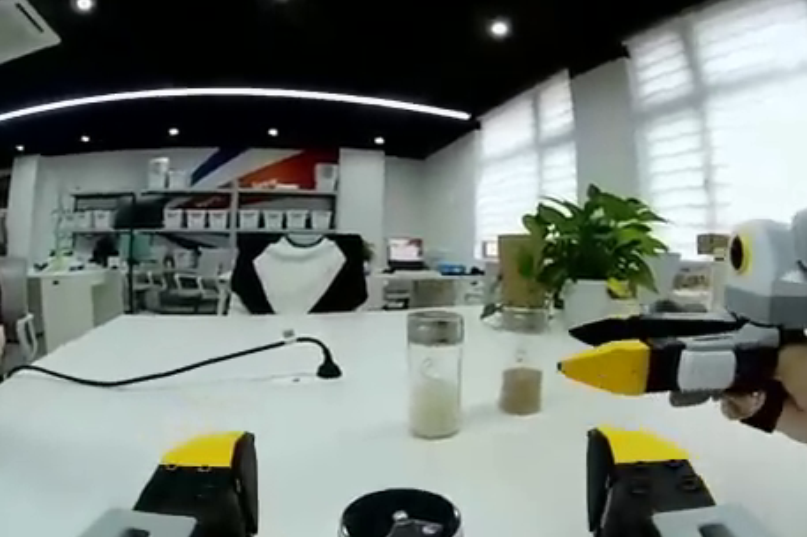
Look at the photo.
To protect a centred gripper from the potted plant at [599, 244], on which side should a bumper pad go, right or left? Answer in JSON. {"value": "right"}
If the camera had to dodge the potted plant, which way should it dodge, right or left? Answer in JSON. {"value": "left"}
